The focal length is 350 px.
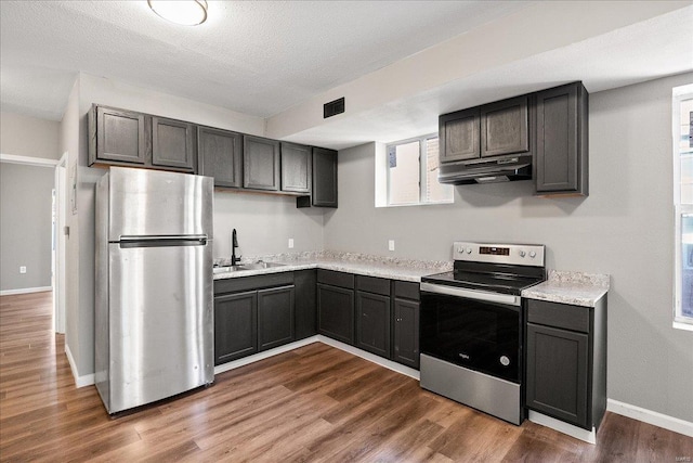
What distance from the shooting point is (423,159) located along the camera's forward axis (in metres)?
3.87

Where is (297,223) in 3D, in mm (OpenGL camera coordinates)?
(-638, 98, -4555)

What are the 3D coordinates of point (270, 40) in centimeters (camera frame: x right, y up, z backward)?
(-52, 131, -241)

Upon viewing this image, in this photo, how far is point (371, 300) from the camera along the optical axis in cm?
341

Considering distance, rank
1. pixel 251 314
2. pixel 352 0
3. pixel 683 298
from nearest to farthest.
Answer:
pixel 352 0 → pixel 683 298 → pixel 251 314

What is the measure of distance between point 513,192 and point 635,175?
31.7 inches

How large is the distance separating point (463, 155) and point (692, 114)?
57.7 inches

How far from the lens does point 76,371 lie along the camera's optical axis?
3020mm

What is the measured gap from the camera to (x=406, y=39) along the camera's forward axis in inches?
94.6

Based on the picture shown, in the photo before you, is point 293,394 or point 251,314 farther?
point 251,314

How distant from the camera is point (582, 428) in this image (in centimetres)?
218

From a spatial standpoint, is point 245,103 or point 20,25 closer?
point 20,25

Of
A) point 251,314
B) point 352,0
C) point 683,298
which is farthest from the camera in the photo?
point 251,314

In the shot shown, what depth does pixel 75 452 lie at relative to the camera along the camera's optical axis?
2.09 meters

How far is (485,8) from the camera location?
6.71ft

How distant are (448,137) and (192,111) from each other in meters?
2.53

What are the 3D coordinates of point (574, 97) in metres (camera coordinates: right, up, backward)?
(1.56, 0.92, -2.40)

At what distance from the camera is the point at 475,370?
2.58 meters

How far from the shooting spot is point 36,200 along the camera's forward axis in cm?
678

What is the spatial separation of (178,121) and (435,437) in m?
3.27

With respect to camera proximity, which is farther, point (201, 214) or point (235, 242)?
point (235, 242)

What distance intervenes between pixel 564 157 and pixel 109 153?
3.47m

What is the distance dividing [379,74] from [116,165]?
232cm
